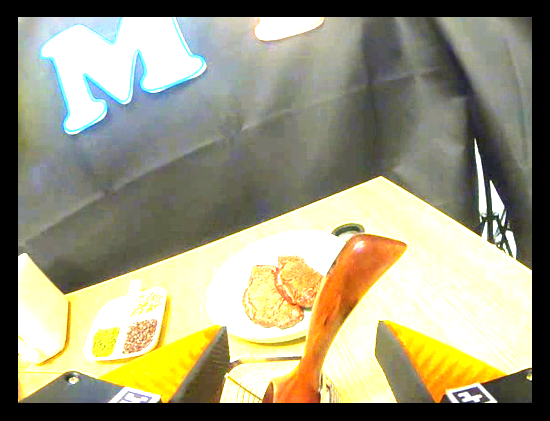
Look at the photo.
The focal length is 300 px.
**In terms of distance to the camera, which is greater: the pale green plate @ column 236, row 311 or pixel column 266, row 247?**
pixel column 266, row 247

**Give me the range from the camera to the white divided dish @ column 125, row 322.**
roughly 37.5cm

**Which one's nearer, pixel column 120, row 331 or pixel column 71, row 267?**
pixel column 120, row 331

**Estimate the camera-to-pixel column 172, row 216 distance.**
roughly 62.5cm

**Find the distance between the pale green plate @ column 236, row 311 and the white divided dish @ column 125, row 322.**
roughly 19.7cm

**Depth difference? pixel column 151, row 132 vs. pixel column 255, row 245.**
roughly 13.1cm

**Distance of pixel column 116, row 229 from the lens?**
roughly 60.8cm

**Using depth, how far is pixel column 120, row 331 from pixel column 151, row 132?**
roughly 44.0cm

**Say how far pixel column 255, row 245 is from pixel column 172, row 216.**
roughly 28.4cm

